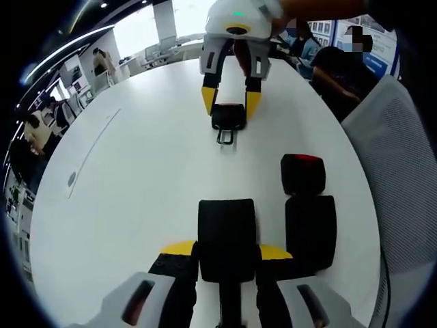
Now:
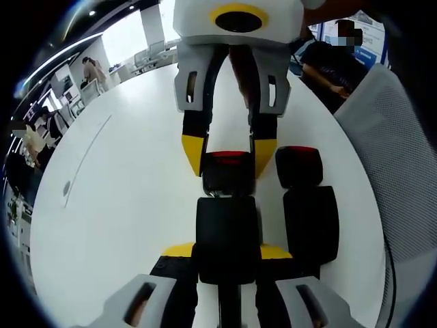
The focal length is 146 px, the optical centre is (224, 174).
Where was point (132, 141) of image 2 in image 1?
[140, 136]
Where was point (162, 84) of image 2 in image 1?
[171, 80]
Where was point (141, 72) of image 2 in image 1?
[151, 66]
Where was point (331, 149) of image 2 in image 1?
[335, 157]
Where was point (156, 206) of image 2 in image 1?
[160, 202]
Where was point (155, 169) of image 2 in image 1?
[161, 166]
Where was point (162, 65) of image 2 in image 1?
[173, 61]
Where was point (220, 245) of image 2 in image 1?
[220, 245]
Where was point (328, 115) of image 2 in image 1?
[335, 123]
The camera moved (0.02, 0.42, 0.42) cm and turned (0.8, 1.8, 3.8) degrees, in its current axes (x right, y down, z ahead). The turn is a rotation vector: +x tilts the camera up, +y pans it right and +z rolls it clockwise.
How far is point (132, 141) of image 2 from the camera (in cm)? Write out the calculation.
Same point in image 1: (140, 136)
Lens distortion: too large to triangulate
Depth ≈ 22.0 cm
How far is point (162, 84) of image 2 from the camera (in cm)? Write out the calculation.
Same point in image 1: (171, 80)
Lens distortion: too large to triangulate
Depth ≈ 35.7 cm
